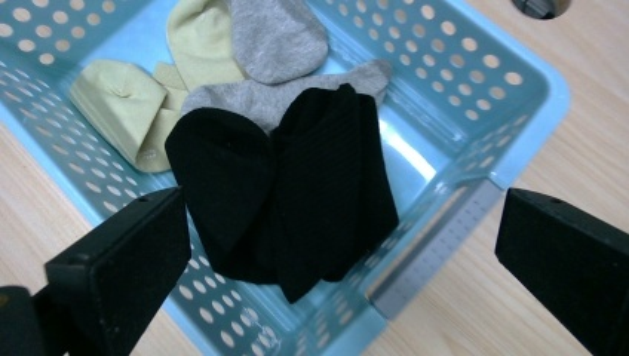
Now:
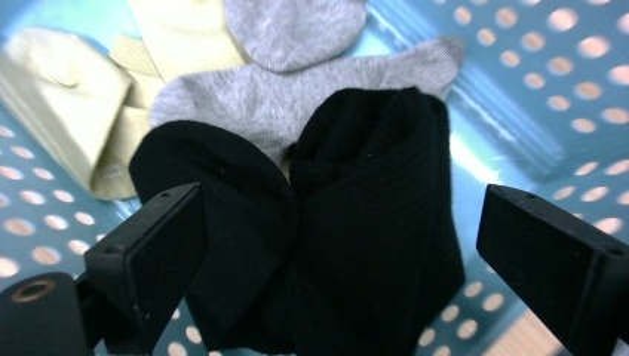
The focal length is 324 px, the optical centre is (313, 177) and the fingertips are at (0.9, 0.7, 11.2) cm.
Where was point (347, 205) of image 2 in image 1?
[306, 154]
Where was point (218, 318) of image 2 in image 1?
[223, 243]
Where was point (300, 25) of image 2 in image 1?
[283, 55]
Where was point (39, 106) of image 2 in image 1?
[103, 109]
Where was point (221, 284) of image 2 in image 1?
[225, 217]
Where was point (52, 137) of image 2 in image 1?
[111, 128]
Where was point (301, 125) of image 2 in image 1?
[281, 115]
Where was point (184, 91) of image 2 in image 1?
[205, 93]
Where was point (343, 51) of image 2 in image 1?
[312, 71]
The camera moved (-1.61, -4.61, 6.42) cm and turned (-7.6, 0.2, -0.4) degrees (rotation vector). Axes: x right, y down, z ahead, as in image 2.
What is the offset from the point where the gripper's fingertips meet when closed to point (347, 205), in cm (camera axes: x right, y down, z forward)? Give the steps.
Match in image 1: (306, 154)
Lens distortion: small
Corrected for the turn = (306, 154) rotated by (7.6, -0.2, 0.4) degrees = (305, 110)
Shift in y = 110 - 205 = -95 px
Pixels from centre = 110 - 177 = -67 px
Depth = (focal length * move down - pixels from centre * move ahead) / shift = (324 * (-4.61) - (-67) * 6.42) / (-95) = (-1493.64 - (-430.14)) / (-95) = -1063.5 / (-95) = 11.2 cm
Right of the camera = (x - centre x) * depth / focal length = (347 - 313) * 11.2 / 324 = 1.2 cm
Down from the camera = (y - centre y) * depth / focal length = (205 - 177) * 11.2 / 324 = 1.0 cm
Offset = (right, down, depth) - fingertips = (1.2, 1.0, 11.2) - (0.9, 0.7, 11.2) = (0.3, 0.3, 0.0) cm
If I closed now, would that point be between the fingertips? yes
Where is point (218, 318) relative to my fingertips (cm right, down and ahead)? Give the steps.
Match in image 1: (223, 243)
Lens distortion: small
Corrected for the turn = (223, 243) rotated by (7.6, -0.2, 0.4) degrees = (223, 199)
Shift in y = 199 - 318 = -119 px
Pixels from centre = 199 - 177 = 22 px
Depth = (focal length * move down - pixels from centre * move ahead) / shift = (324 * (-4.61) - 22 * 6.42) / (-119) = (-1493.64 - 141.24) / (-119) = -1634.88 / (-119) = 13.7 cm
Right of the camera = (x - centre x) * depth / focal length = (218 - 313) * 13.7 / 324 = -4.0 cm
Down from the camera = (y - centre y) * depth / focal length = (318 - 177) * 13.7 / 324 = 6.0 cm
Offset = (right, down, depth) - fingertips = (-4.0, 6.0, 13.7) - (0.9, 0.7, 11.2) = (-4.9, 5.3, 2.5) cm
If I closed now, would that point be between the fingertips? no
